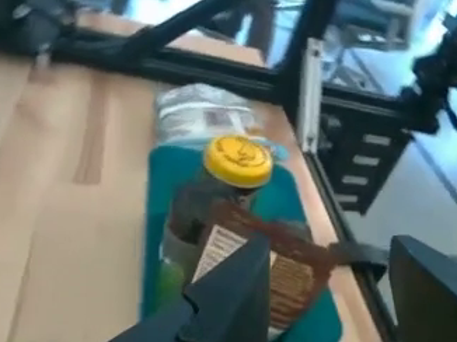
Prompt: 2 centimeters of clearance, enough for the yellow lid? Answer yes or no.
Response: No.

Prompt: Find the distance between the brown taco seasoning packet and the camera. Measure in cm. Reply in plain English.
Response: The camera's distance to the brown taco seasoning packet comes out to 26.3 centimeters.

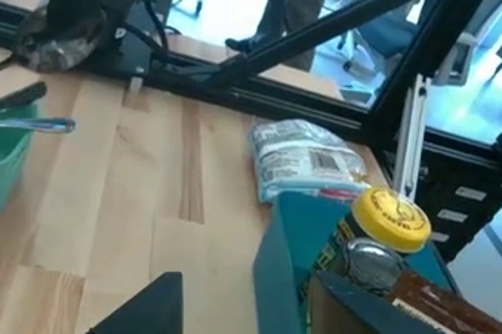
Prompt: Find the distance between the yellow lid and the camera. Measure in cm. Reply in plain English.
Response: The camera's distance to the yellow lid comes out to 28.8 centimeters.

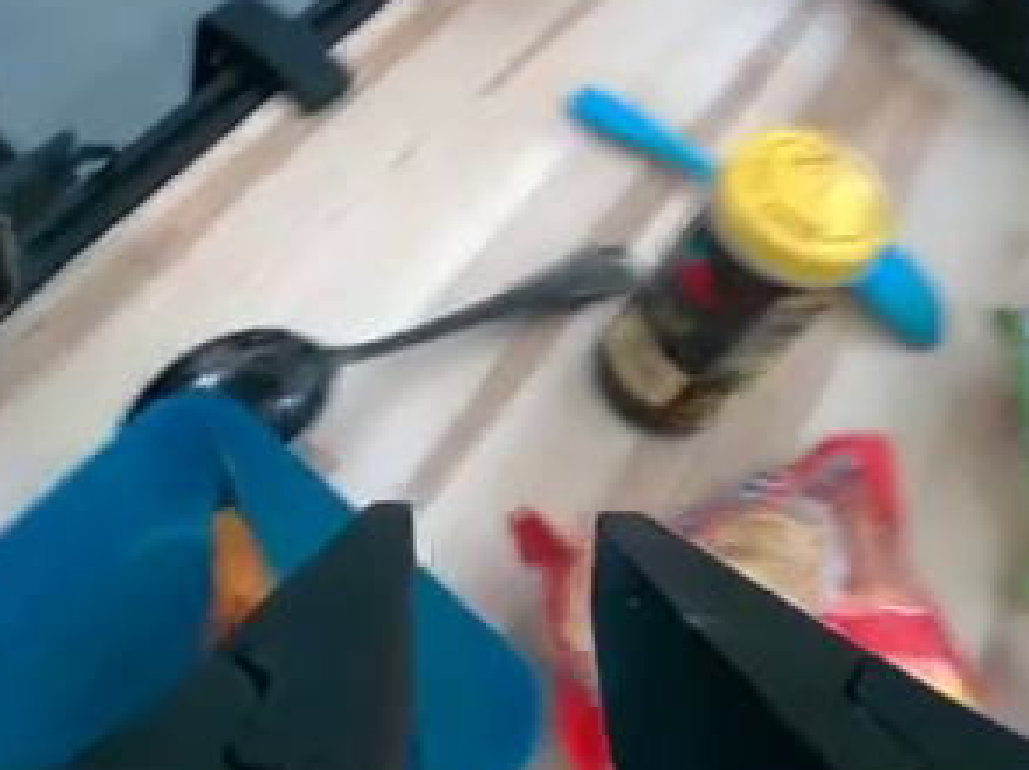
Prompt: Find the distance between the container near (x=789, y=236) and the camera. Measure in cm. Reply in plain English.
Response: The camera's distance to the container near (x=789, y=236) comes out to 31.2 centimeters.

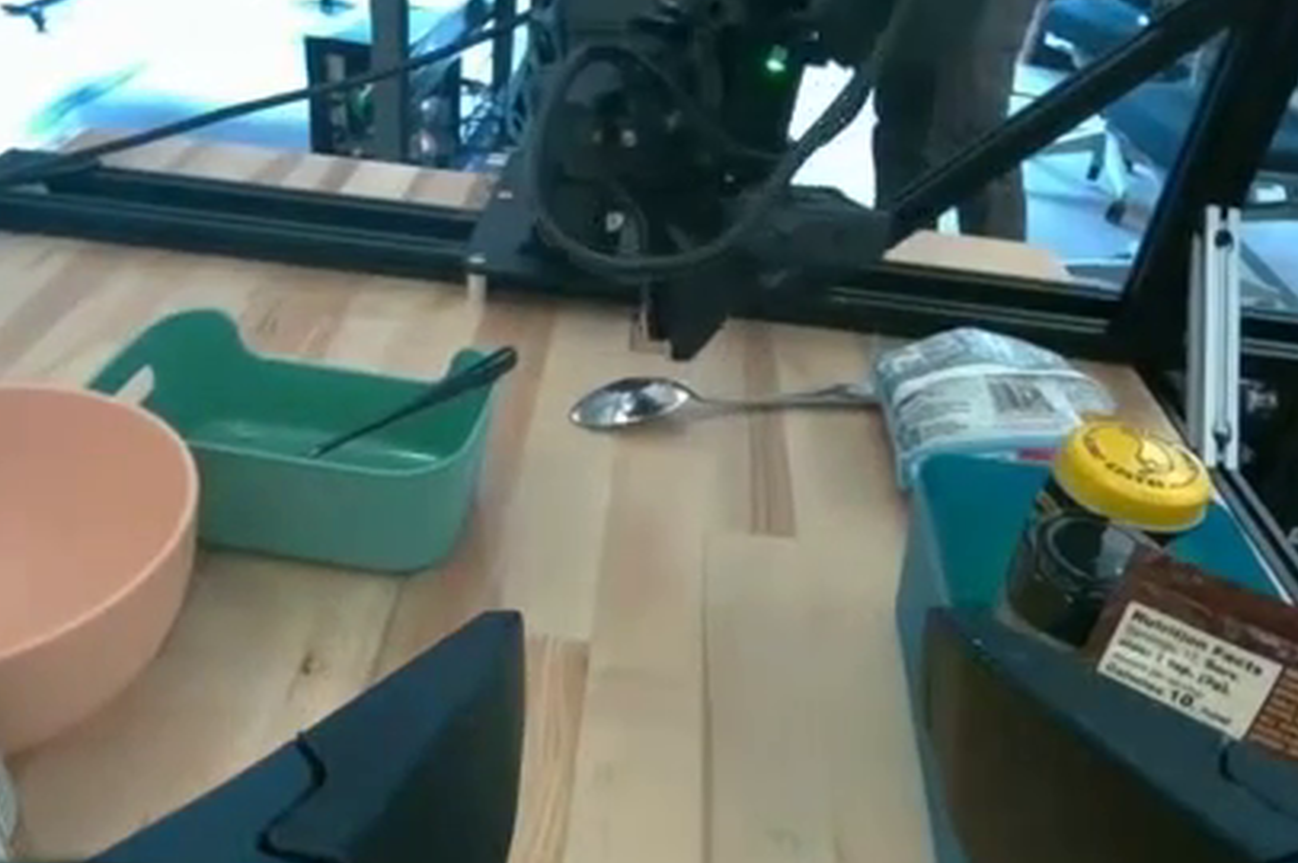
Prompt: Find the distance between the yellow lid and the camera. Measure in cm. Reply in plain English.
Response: The camera's distance to the yellow lid comes out to 33.9 centimeters.

